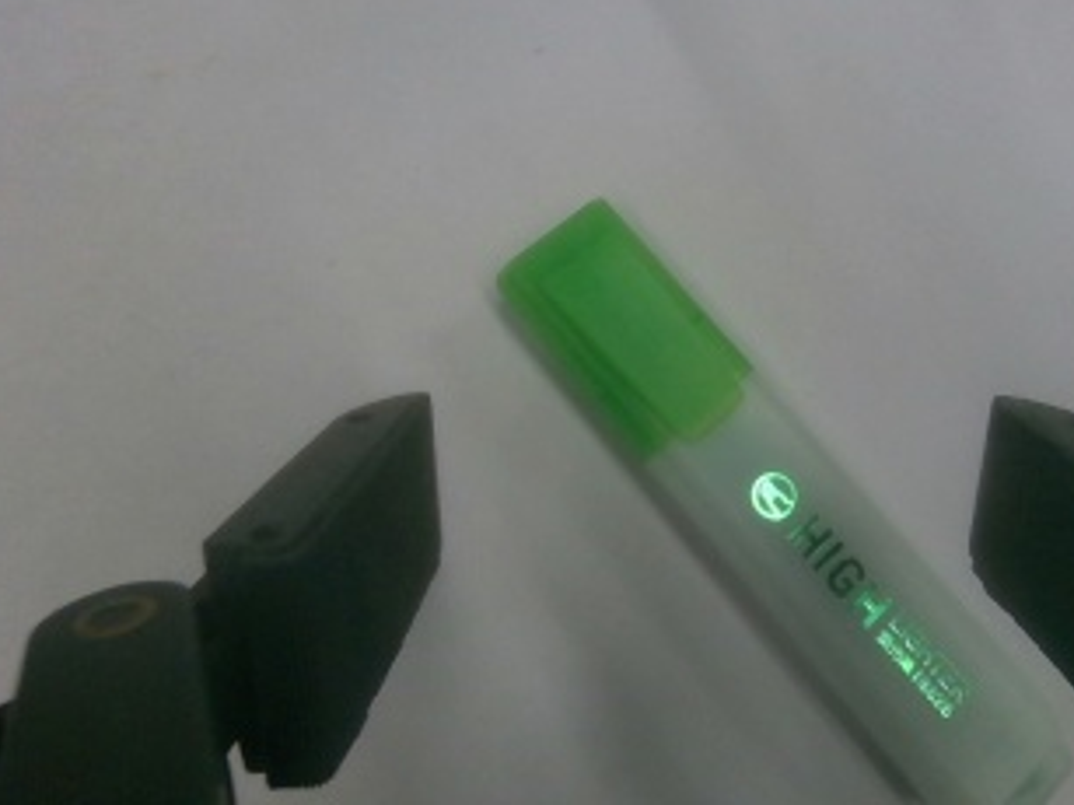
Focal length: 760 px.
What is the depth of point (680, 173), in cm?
14.4
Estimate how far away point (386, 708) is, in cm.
12.0
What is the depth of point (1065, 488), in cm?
7.9
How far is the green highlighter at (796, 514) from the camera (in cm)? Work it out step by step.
Actual span: about 2.8 cm
Edge pixels: (720, 581), (844, 473)
Apparent span = sqrt((844 - 720)^2 + (581 - 473)^2) = 164 px
Depth = focal length * actual span / apparent span = 760 * 2.8 / 164 = 13.0 cm
